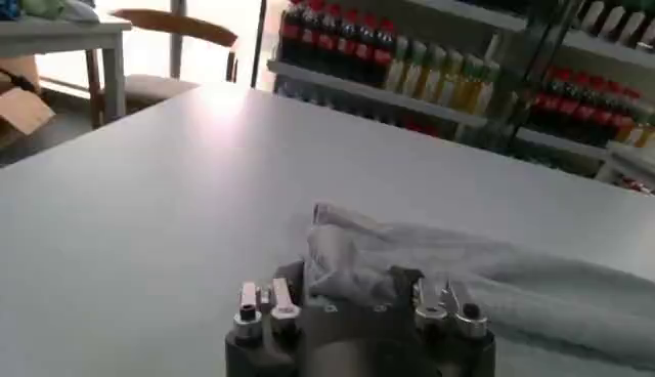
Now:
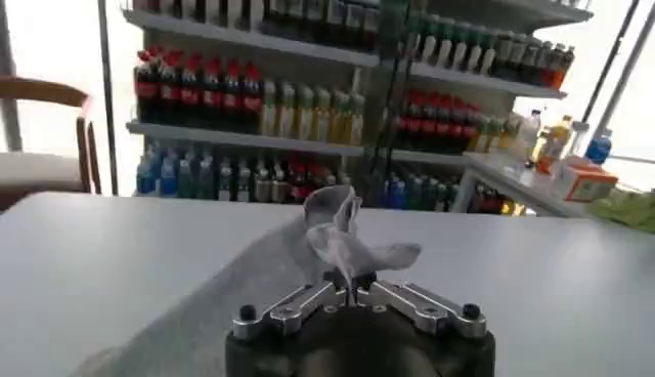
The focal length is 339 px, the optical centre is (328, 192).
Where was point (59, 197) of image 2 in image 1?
[231, 87]
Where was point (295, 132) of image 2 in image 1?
[418, 92]
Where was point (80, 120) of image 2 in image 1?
[231, 53]
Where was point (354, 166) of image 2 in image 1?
[472, 136]
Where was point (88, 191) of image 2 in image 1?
hidden
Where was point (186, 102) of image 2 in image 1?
[322, 48]
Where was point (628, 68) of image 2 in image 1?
out of view
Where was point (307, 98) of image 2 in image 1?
[437, 58]
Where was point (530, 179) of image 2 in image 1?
out of view
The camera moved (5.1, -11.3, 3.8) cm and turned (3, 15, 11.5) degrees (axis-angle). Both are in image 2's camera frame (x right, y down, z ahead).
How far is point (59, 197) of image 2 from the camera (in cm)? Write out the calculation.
Match in image 1: (231, 87)
Lens distortion: small
With the camera's turn undone = (231, 87) rotated by (-3, -15, -11.5) degrees = (107, 127)
Parallax in y = 127 − 197 = -70 px
Pixels from centre = 127 − 192 = -65 px
Depth = (focal length × move down − pixels from centre × move ahead) / parallax = (339 × (-11.3) − (-65) × 3.8) / (-70) = (-3830.7 − (-247)) / (-70) = -3583.7 / (-70) = 51.2 cm
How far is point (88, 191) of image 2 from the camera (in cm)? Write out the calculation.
Match in image 1: hidden, so can't triangulate
Depth ≈ 123.6 cm
